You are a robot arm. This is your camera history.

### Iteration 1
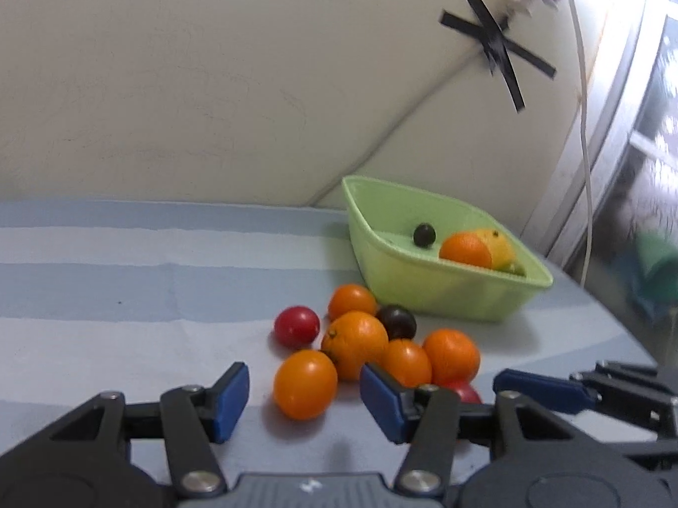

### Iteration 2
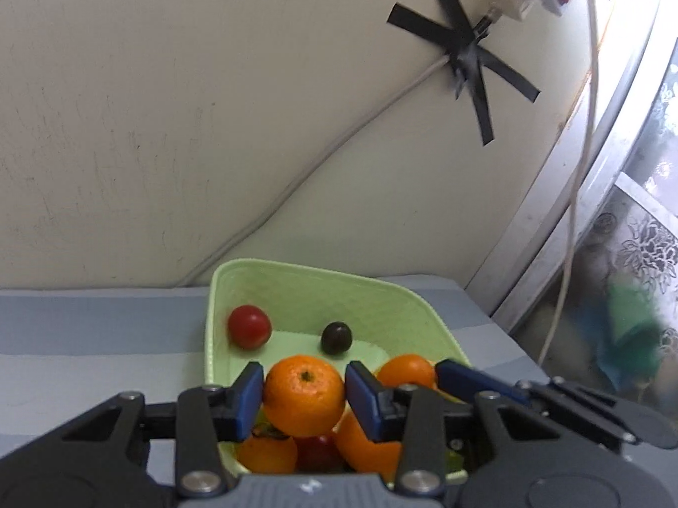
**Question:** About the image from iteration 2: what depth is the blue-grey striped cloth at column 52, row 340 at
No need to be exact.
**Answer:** The z-distance from the camera to the blue-grey striped cloth at column 52, row 340 is 196 millimetres.

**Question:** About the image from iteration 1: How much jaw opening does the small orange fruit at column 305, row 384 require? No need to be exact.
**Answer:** The real width of the small orange fruit at column 305, row 384 is roughly 33 millimetres.

